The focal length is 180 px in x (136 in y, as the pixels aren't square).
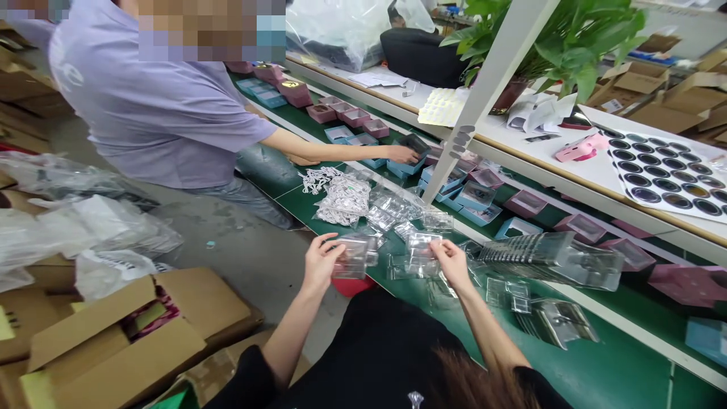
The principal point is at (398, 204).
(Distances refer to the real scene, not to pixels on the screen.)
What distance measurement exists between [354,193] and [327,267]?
16.76 inches

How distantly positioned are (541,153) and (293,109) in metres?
1.60

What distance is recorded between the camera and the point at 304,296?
0.30m

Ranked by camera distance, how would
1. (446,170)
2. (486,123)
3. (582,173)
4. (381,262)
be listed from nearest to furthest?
(582,173) → (486,123) → (446,170) → (381,262)

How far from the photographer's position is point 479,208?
744mm

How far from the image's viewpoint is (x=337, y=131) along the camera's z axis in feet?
3.43

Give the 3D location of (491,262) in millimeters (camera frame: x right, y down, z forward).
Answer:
(309, 259, 595)

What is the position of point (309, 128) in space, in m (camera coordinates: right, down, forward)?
(-0.664, -0.741, 1.315)

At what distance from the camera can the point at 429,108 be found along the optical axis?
45.5 cm

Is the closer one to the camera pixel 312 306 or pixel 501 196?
pixel 312 306

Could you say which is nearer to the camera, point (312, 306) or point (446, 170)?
point (312, 306)

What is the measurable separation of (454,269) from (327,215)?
0.56 meters

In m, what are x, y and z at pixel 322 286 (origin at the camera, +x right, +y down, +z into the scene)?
(-0.138, 0.196, 0.319)

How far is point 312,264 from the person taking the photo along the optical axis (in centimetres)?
33.1

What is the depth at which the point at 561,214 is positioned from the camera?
87.8 cm

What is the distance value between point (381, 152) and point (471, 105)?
356 mm

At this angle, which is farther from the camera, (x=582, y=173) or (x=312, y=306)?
(x=582, y=173)

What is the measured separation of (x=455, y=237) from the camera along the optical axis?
0.74 metres

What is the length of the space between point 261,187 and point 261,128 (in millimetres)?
576

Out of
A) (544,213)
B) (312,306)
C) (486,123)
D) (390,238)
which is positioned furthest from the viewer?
(544,213)

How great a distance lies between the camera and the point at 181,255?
4.887 ft

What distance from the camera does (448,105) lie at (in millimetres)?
451

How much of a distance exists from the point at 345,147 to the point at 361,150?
52mm
